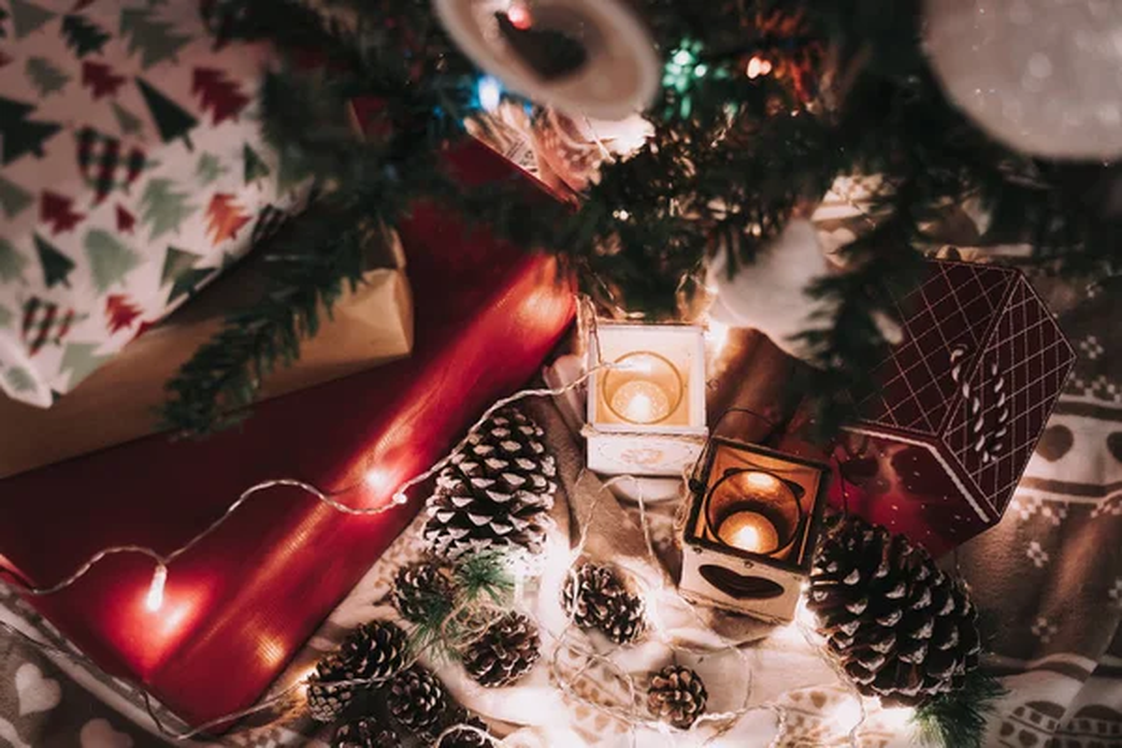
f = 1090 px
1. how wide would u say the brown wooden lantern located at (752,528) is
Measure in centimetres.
about 7.5 centimetres
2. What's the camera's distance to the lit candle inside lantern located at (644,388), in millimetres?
about 676 millimetres
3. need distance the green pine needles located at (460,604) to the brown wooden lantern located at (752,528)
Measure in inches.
about 6.9 inches
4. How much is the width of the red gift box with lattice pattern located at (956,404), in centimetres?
about 9.7 centimetres
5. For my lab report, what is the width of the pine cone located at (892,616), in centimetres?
about 7.7 centimetres
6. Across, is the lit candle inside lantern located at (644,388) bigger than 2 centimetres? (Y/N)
Y
